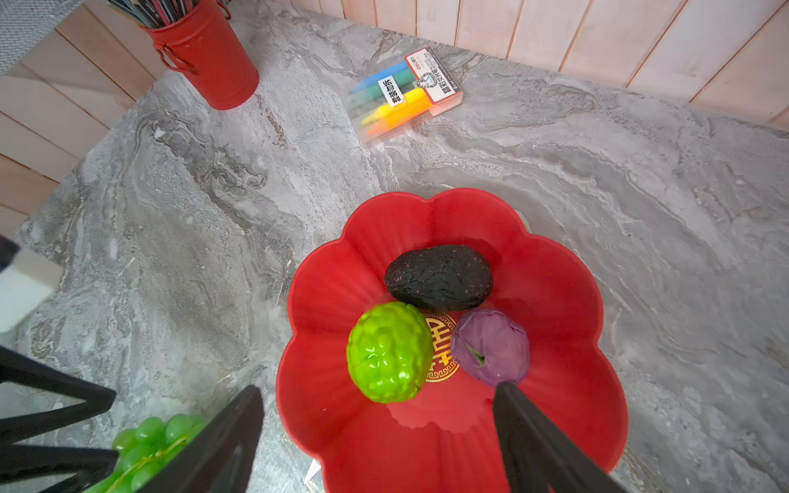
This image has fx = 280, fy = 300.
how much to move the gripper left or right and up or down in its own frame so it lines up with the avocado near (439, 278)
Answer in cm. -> 4.8 cm to the right and 3.8 cm down
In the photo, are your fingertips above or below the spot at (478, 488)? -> Above
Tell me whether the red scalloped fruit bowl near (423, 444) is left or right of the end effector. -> Right
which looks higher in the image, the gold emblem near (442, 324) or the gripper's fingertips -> The gold emblem near (442, 324)
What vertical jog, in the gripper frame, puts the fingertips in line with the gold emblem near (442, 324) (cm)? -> 9.5 cm down
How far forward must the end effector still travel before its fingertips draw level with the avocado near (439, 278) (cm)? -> ~13.0 cm
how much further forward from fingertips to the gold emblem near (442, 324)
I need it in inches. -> ~5.6 in
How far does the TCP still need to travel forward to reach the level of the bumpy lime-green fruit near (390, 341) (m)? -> ~0.086 m
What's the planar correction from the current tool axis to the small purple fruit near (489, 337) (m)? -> 0.080 m to the right and 0.062 m down
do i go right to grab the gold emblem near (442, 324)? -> Yes
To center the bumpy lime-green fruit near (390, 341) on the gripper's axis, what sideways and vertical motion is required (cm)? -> 0.7 cm to the right and 6.0 cm down
